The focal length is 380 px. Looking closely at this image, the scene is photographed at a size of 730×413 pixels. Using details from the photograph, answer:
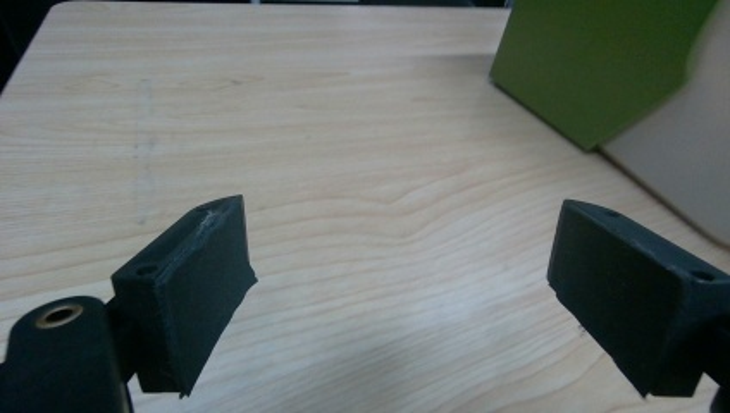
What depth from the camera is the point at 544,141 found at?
271 millimetres

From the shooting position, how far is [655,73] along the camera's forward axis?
0.701ft

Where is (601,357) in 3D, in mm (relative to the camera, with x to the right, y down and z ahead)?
(96, 61, 150)

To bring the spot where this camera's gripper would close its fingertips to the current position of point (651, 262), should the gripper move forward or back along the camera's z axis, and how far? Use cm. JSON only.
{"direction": "back", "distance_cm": 5.3}

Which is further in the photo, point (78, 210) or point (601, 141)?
point (601, 141)

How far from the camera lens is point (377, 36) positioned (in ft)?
1.299

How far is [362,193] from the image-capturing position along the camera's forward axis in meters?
0.207

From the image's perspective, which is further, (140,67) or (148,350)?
(140,67)

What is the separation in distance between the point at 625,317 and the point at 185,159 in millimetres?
212

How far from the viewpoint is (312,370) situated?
0.134 meters

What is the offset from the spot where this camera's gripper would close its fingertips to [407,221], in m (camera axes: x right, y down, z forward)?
(0.012, 0.000, 0.082)

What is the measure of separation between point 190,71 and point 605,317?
0.312 meters

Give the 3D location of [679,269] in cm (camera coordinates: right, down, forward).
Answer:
(4.8, 1.0, 5.7)

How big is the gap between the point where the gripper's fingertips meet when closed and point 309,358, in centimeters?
6.2

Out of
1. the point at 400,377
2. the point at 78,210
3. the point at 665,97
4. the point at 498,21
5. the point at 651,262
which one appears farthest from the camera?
the point at 498,21

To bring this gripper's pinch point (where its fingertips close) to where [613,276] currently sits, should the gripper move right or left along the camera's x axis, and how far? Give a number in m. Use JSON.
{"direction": "right", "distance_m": 0.037}

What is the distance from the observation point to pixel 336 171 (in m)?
0.219

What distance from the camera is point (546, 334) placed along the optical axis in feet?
0.509

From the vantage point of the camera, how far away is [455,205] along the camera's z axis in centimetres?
20.8

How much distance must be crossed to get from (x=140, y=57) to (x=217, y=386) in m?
0.282

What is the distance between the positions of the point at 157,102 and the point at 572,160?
0.287 meters

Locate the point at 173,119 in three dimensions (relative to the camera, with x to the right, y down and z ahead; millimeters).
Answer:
(-123, -56, 239)

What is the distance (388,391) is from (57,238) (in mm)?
154

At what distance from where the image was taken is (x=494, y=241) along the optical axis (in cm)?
19.2

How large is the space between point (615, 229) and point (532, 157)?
0.199 meters

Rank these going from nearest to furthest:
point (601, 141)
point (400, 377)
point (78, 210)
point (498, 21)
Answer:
point (400, 377) < point (78, 210) < point (601, 141) < point (498, 21)

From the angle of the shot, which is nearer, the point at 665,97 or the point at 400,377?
the point at 400,377
